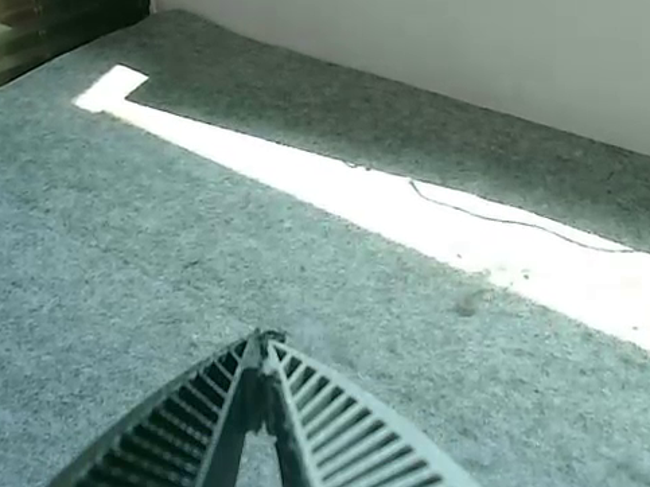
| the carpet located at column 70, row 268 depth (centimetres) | 36 |
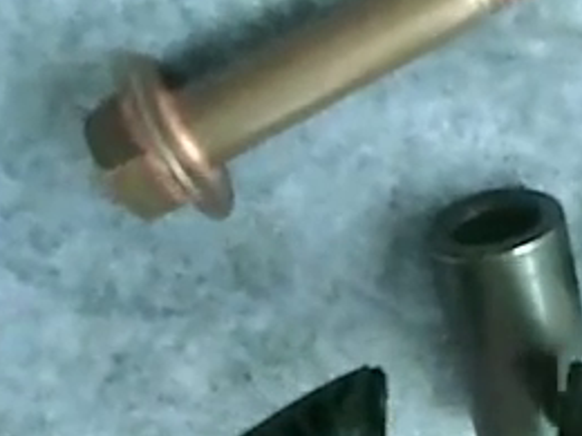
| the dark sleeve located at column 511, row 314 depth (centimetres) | 12 |
